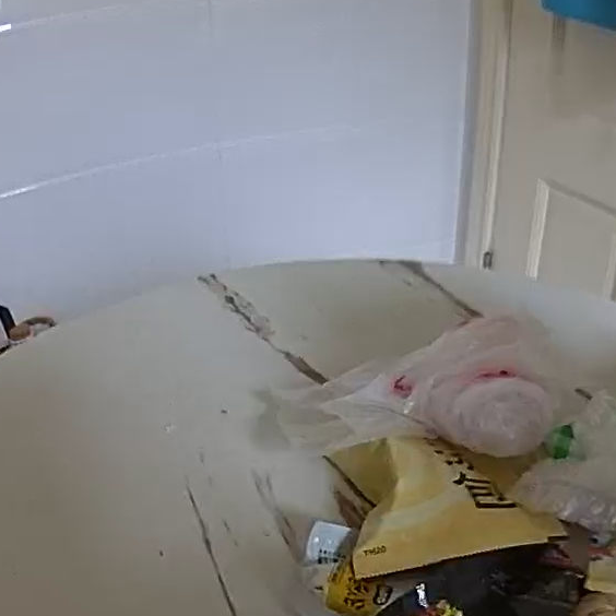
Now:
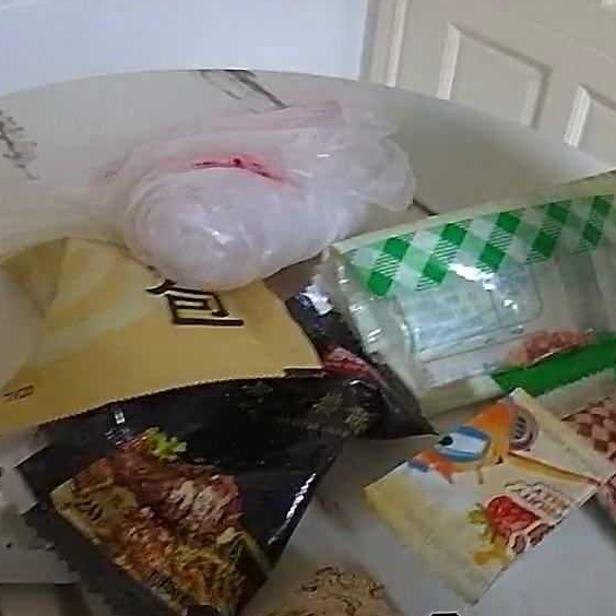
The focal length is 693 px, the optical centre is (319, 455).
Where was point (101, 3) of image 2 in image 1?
[227, 160]
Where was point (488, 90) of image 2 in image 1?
[577, 241]
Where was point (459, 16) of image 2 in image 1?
[547, 171]
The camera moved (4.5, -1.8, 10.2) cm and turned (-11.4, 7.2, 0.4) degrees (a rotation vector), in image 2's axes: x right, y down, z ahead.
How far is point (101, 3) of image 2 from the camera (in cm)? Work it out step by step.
Same point in image 1: (227, 160)
Lens distortion: too large to triangulate
Estimated depth: about 90.6 cm
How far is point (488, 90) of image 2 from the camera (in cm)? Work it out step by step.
Same point in image 1: (577, 241)
Lens distortion: too large to triangulate
Estimated depth: about 105.1 cm
